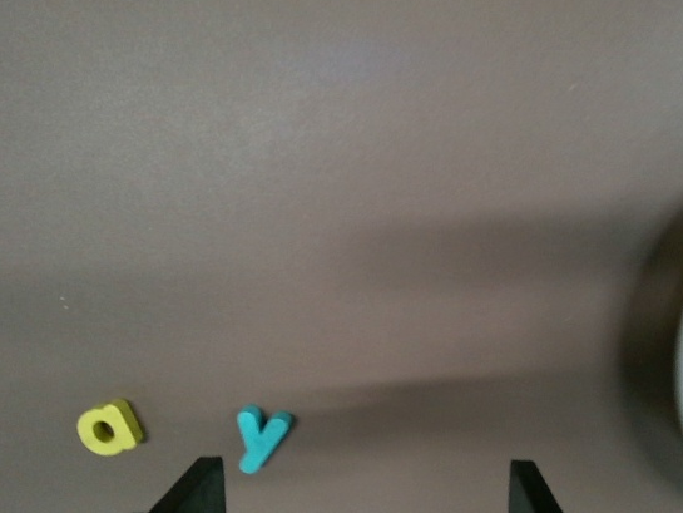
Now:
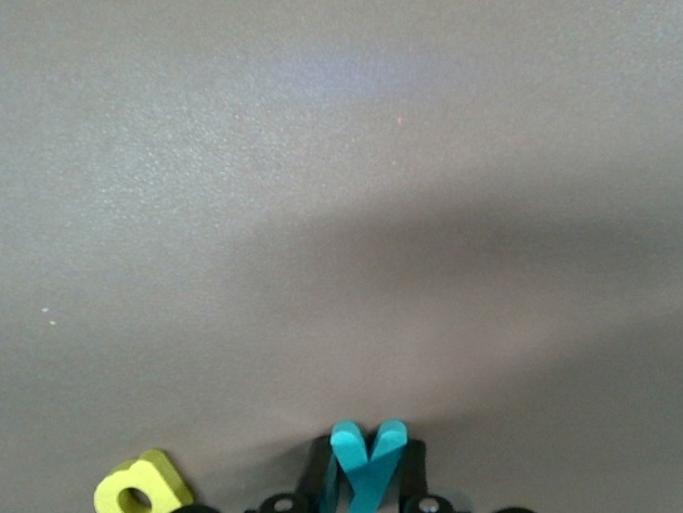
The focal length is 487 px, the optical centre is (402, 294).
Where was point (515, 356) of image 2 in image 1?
[370, 381]
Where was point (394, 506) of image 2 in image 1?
[277, 465]
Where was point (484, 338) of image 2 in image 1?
[350, 365]
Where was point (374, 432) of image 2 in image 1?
[268, 416]
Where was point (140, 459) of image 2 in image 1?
[111, 404]
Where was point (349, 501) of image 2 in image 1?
[242, 456]
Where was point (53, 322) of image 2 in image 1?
[67, 305]
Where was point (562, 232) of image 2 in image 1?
[411, 306]
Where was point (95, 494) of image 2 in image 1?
[78, 421]
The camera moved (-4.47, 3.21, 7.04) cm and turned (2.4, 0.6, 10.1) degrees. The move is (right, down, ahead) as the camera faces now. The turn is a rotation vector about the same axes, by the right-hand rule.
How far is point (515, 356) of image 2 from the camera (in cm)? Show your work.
In image 1: (370, 381)
Lens distortion: small
Corrected for the turn = (370, 381) rotated by (-2.4, -0.6, -10.1) degrees = (382, 407)
Disparity in x = 382 - 515 = -133 px
Pixels from centre = 382 - 402 = -20 px
Depth = (focal length · move right - pixels from centre · move ahead) / disparity = (487 · (-4.47) - (-20) · 7.04) / (-133) = (-2176.89 - (-140.8)) / (-133) = -2036.09 / (-133) = 15.3 cm
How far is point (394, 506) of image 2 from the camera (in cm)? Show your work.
In image 1: (277, 465)
Lens distortion: small
Corrected for the turn = (277, 465) rotated by (-2.4, -0.6, -10.1) degrees = (304, 509)
Disparity in x = 304 - 394 = -90 px
Pixels from centre = 304 - 402 = -98 px
Depth = (focal length · move right - pixels from centre · move ahead) / disparity = (487 · (-4.47) - (-98) · 7.04) / (-90) = (-2176.89 - (-689.92)) / (-90) = -1486.97 / (-90) = 16.5 cm
